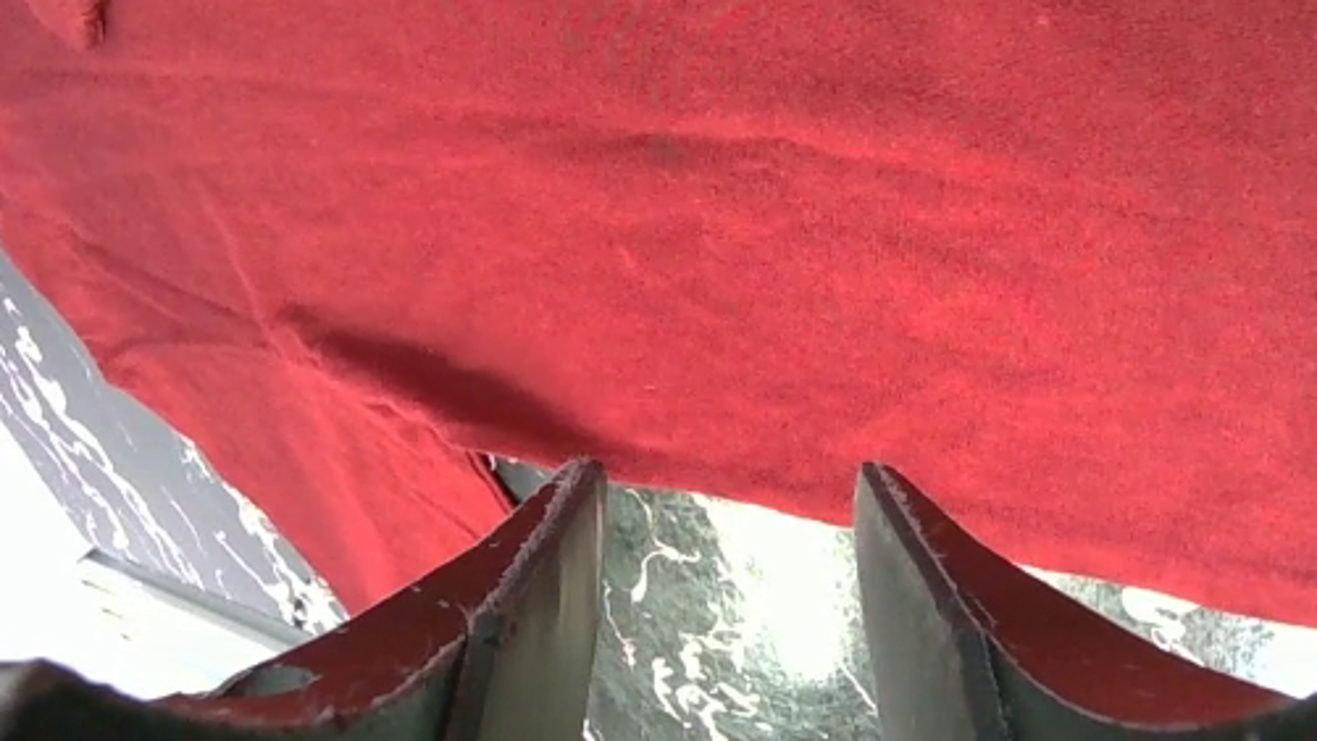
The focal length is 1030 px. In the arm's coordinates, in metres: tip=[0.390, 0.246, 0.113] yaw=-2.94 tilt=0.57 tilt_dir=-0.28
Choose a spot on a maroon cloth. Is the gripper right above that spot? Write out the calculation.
Maroon cloth: at (1034, 106)
Spot straight below the gripper: (959, 203)
Gap right in the image ≈ 0.012 m
Gap up in the image ≈ 0.024 m
Image right, in the arm's axes = (cos(yaw), sin(yaw)) = (cos(-2.94), sin(-2.94)) = (-0.980, -0.200)
Image up, in the arm's axes = (-sin(yaw), cos(yaw)) = (0.200, -0.980)
Move = gap right · image right + gap up · image up = 0.012 · (-0.980, -0.200) + 0.024 · (0.200, -0.980) = (-0.007, -0.026) m
Target = tip + move = (0.390, 0.246) + (-0.007, -0.026) = (0.383, 0.220) m
Distance to move = √((-0.007)² + (-0.026)²) = 0.027 m
Lined up (within 0.02 m)? 0.027 ≥ 0.02, so no
